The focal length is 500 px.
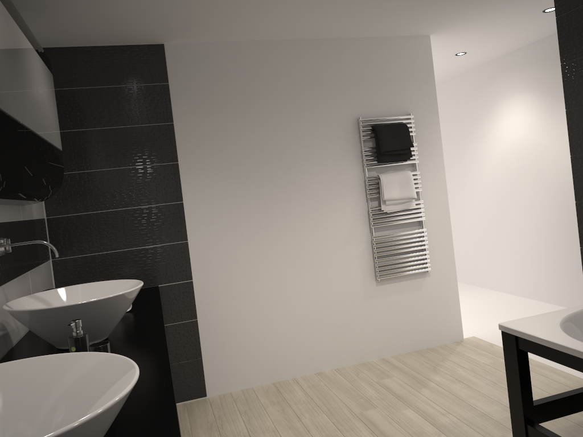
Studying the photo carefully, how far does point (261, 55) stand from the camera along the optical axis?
374cm

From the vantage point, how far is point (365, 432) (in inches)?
111

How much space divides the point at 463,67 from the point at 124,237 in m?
4.08

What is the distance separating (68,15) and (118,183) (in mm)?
1107

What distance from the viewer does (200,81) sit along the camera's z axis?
3612mm

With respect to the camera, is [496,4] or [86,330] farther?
[496,4]

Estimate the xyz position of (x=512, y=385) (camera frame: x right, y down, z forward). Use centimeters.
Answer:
(100, 83, 229)

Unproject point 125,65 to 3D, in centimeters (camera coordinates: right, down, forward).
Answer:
(-114, -94, 347)

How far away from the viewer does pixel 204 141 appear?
3612mm

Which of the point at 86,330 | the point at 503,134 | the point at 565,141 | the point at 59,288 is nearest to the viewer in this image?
the point at 86,330

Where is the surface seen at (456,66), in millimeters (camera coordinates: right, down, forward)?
(1783, -1468, 5458)

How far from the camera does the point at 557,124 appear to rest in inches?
182

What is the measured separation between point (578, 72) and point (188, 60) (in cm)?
251

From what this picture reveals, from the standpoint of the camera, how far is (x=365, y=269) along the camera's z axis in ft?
12.9

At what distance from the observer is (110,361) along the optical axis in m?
1.16

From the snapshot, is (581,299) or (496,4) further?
(581,299)

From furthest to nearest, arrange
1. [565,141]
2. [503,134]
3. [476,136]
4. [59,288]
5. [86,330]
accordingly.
[476,136], [503,134], [565,141], [59,288], [86,330]

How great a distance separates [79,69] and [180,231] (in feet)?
4.21

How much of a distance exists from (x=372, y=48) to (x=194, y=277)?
2.23 m

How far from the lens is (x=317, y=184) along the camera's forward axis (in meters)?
3.84

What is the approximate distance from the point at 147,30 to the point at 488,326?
3690 millimetres

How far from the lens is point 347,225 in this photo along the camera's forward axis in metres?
3.91
